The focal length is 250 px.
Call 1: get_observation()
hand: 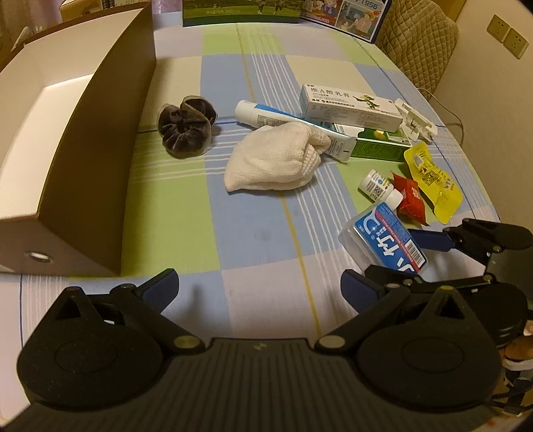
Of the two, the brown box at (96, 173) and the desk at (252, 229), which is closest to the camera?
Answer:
the brown box
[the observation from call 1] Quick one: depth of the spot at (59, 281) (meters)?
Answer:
0.161 m
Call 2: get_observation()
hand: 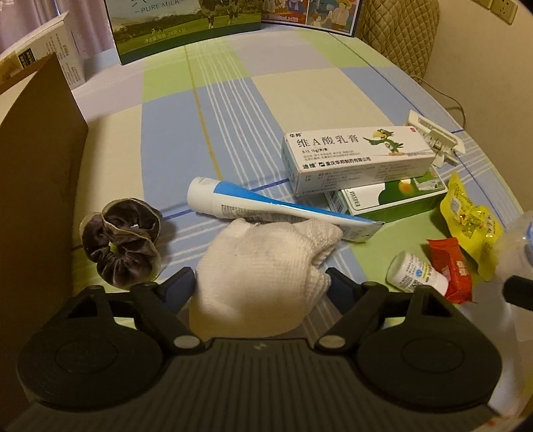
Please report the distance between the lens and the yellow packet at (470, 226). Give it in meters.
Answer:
0.170 m
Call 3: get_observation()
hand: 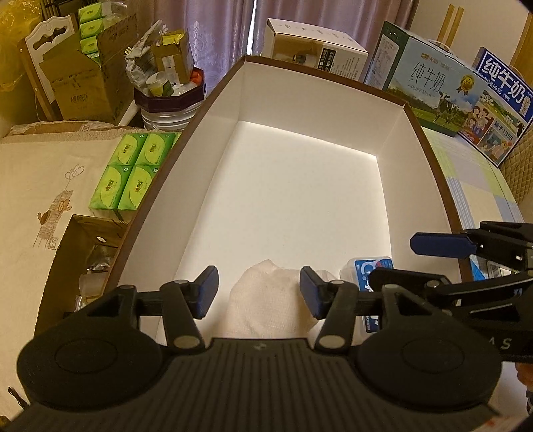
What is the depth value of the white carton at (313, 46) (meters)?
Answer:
0.341 m
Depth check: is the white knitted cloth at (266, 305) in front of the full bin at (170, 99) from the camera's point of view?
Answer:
yes
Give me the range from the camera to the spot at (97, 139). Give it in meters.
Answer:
0.683 m
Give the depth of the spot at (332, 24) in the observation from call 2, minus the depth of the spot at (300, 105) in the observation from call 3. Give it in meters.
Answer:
0.053 m
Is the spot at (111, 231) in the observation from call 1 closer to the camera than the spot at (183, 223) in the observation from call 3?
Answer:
yes
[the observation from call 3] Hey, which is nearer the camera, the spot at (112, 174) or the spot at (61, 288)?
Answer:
the spot at (61, 288)
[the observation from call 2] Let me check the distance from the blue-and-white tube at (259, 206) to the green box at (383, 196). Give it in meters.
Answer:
0.092 m
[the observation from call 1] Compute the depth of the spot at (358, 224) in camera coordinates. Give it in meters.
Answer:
0.196 m
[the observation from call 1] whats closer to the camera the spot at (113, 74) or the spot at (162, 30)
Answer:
the spot at (113, 74)
